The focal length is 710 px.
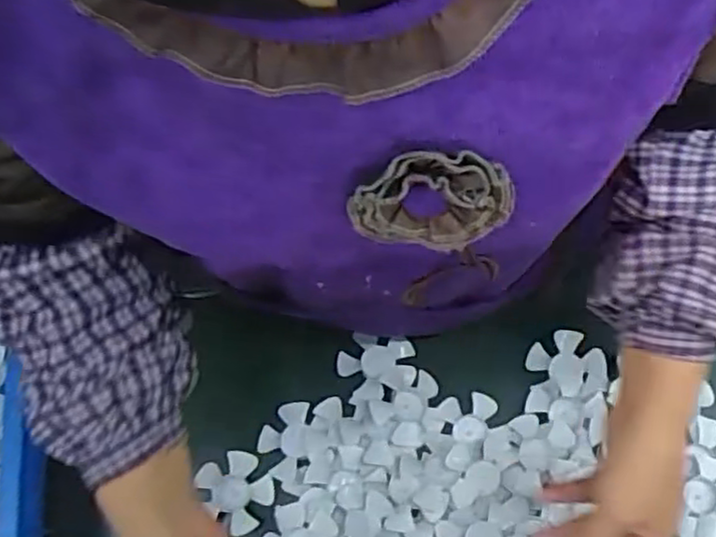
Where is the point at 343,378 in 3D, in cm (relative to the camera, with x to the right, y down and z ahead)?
(-1.2, 10.5, 67.6)

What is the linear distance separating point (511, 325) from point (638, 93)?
0.424 meters

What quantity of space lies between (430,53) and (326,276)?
8.24 inches

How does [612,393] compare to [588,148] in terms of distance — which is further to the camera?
[612,393]

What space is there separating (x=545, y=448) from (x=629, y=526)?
195 millimetres

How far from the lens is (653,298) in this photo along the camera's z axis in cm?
41.4

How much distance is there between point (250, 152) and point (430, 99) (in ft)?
0.280

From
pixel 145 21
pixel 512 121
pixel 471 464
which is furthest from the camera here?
pixel 471 464

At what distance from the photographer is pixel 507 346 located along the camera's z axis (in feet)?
2.228

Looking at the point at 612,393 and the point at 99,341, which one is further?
the point at 612,393

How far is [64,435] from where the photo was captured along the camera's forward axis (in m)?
0.454

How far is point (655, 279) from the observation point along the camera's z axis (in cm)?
41.2

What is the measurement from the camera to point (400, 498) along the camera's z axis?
2.029 feet

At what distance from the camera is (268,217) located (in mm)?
357

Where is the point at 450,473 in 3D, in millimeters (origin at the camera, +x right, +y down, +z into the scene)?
(83, 184, 627)

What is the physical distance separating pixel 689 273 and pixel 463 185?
0.174 meters

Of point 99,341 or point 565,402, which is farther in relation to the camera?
point 565,402

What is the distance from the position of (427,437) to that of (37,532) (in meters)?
0.353

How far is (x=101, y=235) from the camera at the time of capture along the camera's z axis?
459 millimetres

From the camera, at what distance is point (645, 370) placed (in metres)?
0.441

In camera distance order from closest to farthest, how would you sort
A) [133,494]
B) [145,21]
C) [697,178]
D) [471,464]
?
[145,21] → [697,178] → [133,494] → [471,464]

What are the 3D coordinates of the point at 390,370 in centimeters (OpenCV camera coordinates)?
(3.2, 9.8, 68.2)

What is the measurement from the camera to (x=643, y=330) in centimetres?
43.9
